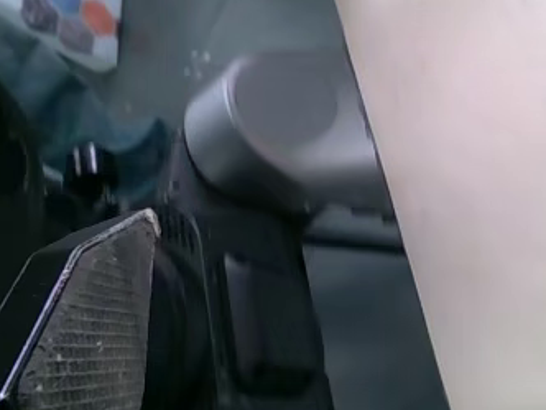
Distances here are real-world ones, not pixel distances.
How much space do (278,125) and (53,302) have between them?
0.31 metres

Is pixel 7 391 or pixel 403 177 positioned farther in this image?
pixel 403 177

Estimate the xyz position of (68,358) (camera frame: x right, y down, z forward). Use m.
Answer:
(-0.023, 0.017, 0.075)

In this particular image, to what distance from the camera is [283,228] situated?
378 mm

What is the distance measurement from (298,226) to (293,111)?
0.07 m

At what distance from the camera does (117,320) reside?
90 millimetres

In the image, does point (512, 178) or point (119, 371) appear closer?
point (119, 371)

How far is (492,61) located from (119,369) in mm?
109

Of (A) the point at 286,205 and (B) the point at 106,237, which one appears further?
(A) the point at 286,205

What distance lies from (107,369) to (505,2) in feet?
0.41

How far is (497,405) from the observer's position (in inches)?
4.77

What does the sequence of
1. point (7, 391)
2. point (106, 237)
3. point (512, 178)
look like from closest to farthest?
point (7, 391), point (106, 237), point (512, 178)

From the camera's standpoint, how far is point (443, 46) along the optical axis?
6.24 inches

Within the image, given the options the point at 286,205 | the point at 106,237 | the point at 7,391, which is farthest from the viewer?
the point at 286,205

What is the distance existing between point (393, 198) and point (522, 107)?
1.39 inches

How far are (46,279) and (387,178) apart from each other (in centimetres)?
9.5

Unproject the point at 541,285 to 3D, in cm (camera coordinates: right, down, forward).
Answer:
(5.2, 1.6, 12.4)

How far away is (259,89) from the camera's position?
377mm

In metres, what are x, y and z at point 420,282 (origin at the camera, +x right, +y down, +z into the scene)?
(0.032, 0.017, 0.141)

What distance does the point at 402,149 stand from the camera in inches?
6.12

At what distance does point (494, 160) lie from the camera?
0.460 feet

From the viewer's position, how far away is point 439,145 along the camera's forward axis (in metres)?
0.15

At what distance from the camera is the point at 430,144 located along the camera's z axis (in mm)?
152
